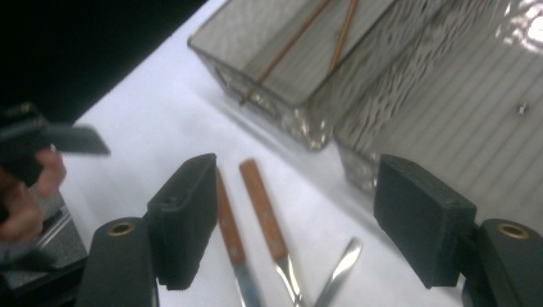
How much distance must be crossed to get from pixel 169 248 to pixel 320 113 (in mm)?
173

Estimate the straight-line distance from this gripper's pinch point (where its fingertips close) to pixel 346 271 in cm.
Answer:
13.7

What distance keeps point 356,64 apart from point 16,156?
0.248 m

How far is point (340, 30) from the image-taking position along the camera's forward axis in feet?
1.036

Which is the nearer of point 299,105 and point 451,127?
point 299,105

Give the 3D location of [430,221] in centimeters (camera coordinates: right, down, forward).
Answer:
(4.1, 1.8, 7.1)

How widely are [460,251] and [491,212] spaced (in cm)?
16.9

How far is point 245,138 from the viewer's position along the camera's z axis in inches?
11.56

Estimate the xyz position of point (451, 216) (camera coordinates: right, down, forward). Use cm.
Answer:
(4.3, 1.5, 6.5)

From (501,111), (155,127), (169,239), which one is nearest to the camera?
(169,239)

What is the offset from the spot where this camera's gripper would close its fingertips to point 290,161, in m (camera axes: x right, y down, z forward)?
(0.009, 0.001, 0.153)

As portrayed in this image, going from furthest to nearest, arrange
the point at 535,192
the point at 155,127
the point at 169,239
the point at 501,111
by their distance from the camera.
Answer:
the point at 155,127 > the point at 501,111 > the point at 535,192 > the point at 169,239

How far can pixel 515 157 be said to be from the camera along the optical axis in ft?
0.673

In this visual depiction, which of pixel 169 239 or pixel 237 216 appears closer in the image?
pixel 169 239

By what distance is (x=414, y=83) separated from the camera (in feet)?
0.783

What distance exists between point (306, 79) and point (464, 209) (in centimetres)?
25.2

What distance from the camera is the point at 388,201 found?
90 mm

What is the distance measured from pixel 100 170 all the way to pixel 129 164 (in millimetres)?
45

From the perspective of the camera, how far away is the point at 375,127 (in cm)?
23.5

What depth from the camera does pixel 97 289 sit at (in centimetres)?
4.8

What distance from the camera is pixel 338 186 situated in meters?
0.240

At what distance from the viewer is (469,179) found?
208mm

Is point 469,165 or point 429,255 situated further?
point 469,165

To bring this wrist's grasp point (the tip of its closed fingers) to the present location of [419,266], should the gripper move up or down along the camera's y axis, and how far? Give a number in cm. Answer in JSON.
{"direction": "down", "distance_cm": 2.4}

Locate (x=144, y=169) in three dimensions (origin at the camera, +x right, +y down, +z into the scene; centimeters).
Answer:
(-14.6, 1.8, 32.0)

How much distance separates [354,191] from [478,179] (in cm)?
9.0

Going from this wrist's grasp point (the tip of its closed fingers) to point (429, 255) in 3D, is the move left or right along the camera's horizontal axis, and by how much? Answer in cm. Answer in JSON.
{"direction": "right", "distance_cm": 3.2}
